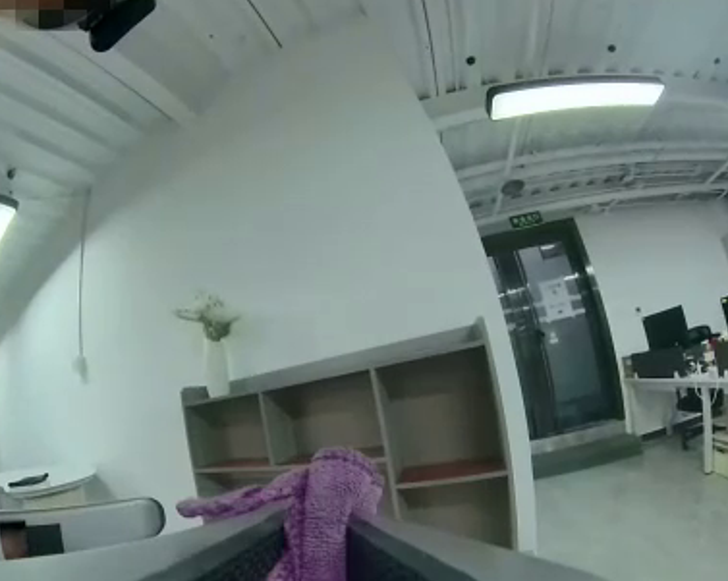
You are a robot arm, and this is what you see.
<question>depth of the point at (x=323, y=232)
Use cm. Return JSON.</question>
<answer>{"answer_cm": 90.5}</answer>
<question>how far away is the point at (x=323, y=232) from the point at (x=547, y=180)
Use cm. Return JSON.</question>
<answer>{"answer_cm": 295.5}</answer>
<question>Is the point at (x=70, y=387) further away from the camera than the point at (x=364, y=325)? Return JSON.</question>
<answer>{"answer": true}</answer>
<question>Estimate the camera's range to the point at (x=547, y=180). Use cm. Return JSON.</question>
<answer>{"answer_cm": 285.5}</answer>
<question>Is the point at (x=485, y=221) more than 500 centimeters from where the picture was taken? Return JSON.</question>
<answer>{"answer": false}</answer>
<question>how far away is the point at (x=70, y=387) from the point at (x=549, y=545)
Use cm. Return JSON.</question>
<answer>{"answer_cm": 314.5}</answer>
